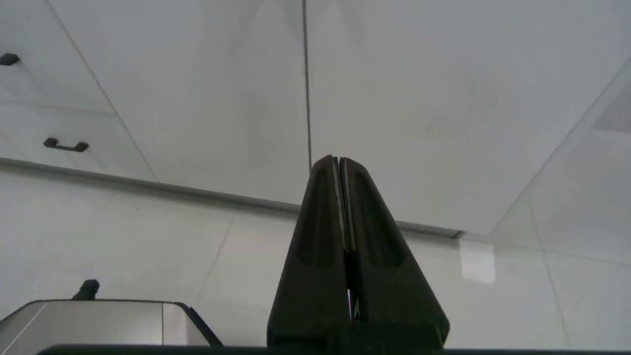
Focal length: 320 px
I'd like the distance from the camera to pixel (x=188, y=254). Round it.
79 centimetres
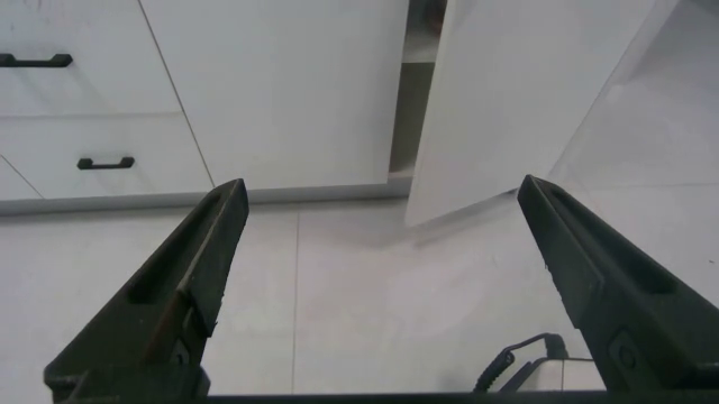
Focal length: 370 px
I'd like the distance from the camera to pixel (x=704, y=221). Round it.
102 centimetres
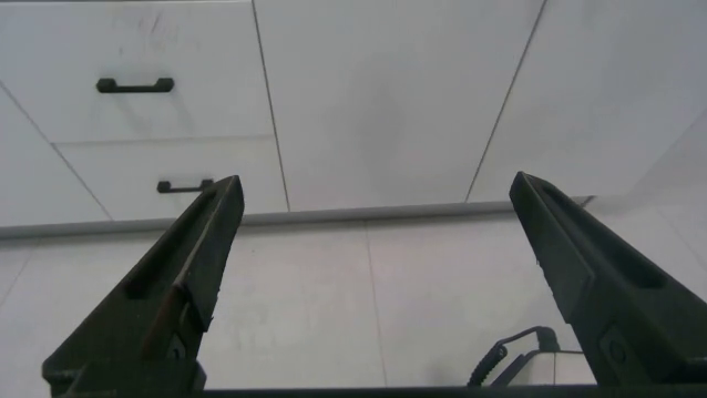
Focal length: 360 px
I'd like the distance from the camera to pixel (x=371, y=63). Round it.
55 centimetres
